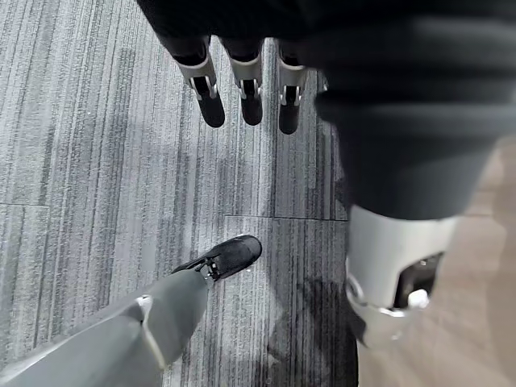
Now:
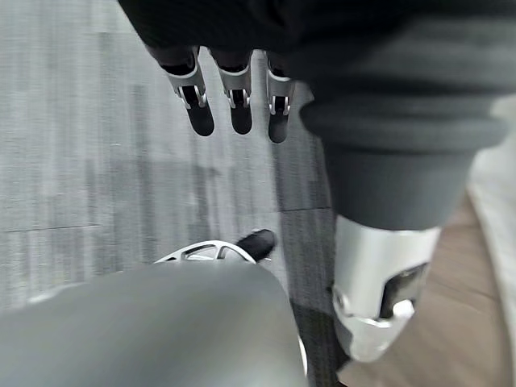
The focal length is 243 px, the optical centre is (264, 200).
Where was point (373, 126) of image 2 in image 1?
on the gripper
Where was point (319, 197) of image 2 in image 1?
[315, 208]
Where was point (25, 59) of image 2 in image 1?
out of view
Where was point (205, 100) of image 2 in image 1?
moved
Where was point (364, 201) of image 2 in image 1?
on the gripper
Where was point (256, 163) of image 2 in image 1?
[250, 159]
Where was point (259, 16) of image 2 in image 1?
on the gripper
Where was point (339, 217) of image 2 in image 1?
on the gripper
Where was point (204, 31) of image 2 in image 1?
on the gripper
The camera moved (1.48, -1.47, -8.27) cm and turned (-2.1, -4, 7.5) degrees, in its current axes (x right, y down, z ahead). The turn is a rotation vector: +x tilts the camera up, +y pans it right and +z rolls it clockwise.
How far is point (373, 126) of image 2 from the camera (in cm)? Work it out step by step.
In image 1: it moves with the camera, so can't triangulate
Depth by eye ≈ 4.9 cm
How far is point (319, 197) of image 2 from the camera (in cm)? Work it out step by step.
In image 1: (315, 208)
Lens distortion: small
With the camera's turn undone = (315, 208) rotated by (2.1, 4, -7.5) degrees = (333, 191)
Shift in x = 333 - 319 = 14 px
Pixels from centre = 333 - 264 = 69 px
Depth = (focal length * move right - pixels from centre * move ahead) / shift = (243 * 1.48 - 69 * (-8.27)) / 14 = (359.64 - (-570.63)) / 14 = 930.27 / 14 = 66.4 cm
